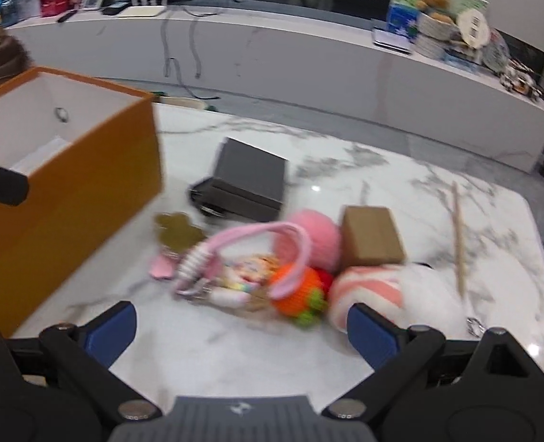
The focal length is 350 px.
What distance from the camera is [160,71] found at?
1.382 meters

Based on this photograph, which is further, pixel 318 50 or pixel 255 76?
pixel 255 76

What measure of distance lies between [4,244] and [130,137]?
145 millimetres

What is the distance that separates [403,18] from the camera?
1.212 metres

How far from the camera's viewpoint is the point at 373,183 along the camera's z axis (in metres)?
0.422

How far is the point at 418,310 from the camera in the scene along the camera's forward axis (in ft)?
0.744

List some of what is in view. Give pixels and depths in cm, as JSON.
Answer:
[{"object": "orange knitted ball", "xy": [296, 289], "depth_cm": 26.6}, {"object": "black box", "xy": [249, 179], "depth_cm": 34.0}, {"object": "wooden stick", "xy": [458, 234], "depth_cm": 37.6}, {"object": "orange box", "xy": [25, 229], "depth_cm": 22.1}, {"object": "small brown cardboard box", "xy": [373, 234], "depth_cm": 28.4}, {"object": "pink-and-white striped plush", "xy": [368, 289], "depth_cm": 23.8}]

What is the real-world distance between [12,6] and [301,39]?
5.315 feet

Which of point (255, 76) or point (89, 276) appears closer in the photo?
point (89, 276)

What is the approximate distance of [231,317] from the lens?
28.5 centimetres

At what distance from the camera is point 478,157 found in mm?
1280

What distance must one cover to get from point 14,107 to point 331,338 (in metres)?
0.443

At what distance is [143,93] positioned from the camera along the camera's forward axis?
0.300 meters

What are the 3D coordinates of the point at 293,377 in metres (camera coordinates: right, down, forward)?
(0.018, 0.119, 0.253)

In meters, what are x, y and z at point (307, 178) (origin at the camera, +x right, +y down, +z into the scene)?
(0.042, -0.050, 0.417)

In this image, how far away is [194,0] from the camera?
4.368ft

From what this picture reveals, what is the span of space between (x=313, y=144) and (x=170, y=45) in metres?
1.121

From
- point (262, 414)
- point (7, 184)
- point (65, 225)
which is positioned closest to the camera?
point (262, 414)
